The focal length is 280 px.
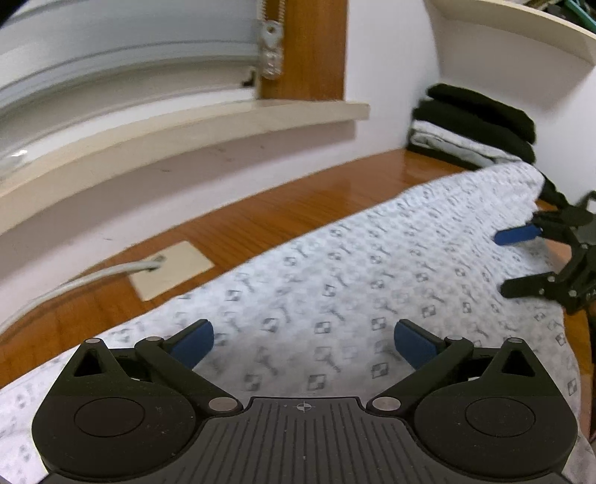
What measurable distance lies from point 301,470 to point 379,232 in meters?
0.239

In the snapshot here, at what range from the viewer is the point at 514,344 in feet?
0.245

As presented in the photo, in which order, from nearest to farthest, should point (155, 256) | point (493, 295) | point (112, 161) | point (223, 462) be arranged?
1. point (223, 462)
2. point (112, 161)
3. point (493, 295)
4. point (155, 256)

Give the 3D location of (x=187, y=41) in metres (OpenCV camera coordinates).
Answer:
(-0.144, -0.262, 0.244)

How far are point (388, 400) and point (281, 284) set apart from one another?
144 millimetres

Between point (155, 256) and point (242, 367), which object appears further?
point (155, 256)

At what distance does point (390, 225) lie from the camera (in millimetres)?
273

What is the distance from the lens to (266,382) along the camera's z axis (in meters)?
0.136

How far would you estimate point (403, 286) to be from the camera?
201mm

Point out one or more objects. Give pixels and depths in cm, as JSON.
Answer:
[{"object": "patterned cloth", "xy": [371, 268], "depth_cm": 21.7}]

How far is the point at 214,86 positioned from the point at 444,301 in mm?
390

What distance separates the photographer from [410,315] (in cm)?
17.8

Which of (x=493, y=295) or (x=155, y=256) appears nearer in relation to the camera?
(x=493, y=295)

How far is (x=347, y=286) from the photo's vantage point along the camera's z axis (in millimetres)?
199

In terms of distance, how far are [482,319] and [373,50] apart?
500mm

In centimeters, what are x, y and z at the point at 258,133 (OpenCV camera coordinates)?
(-4.9, -12.8, 27.2)

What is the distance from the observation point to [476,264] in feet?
0.752

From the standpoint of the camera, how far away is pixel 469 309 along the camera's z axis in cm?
18.3
